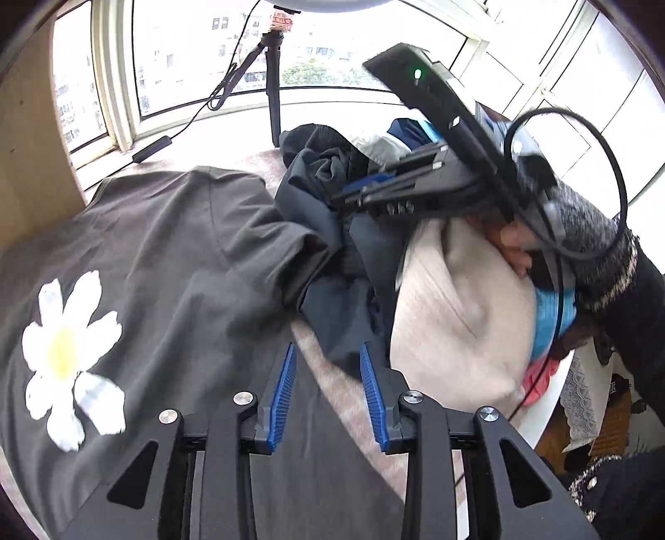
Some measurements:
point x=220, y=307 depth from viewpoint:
0.226 m
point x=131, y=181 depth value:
0.271 m
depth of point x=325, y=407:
0.238 m
